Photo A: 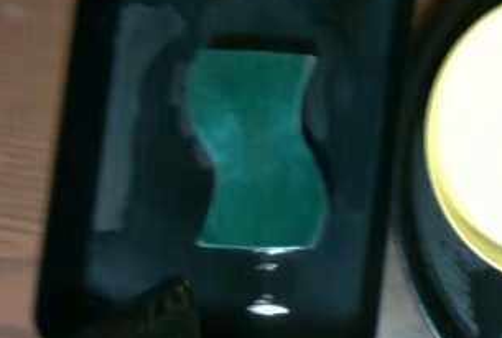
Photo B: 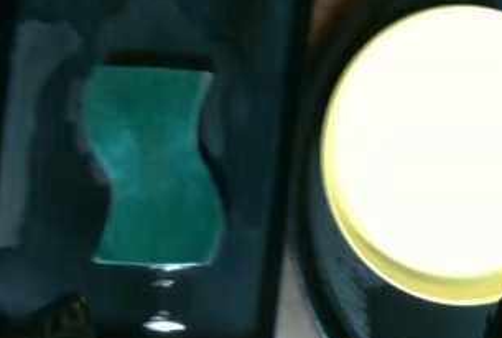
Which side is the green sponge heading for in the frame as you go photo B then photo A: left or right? right
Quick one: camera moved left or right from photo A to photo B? right
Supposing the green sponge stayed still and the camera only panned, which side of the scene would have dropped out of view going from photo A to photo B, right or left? left
